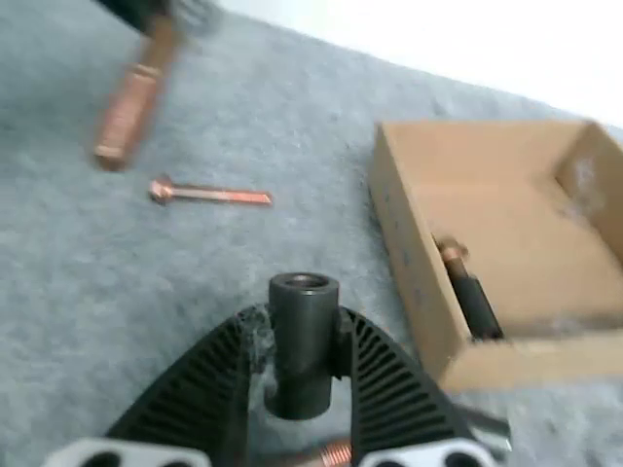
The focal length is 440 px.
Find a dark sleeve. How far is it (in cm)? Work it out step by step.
Location: (301, 297)
Endpoints: (304, 418), (306, 273)
Size in the image = sqrt((306 - 304)^2 + (418 - 273)^2) = 145 px
Actual size: about 3.8 cm
Distance = focal length * actual size / size in the image = 440 * 3.8 / 145 = 11.5 cm
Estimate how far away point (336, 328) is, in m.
0.116
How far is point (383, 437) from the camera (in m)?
0.082
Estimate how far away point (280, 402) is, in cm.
11.5
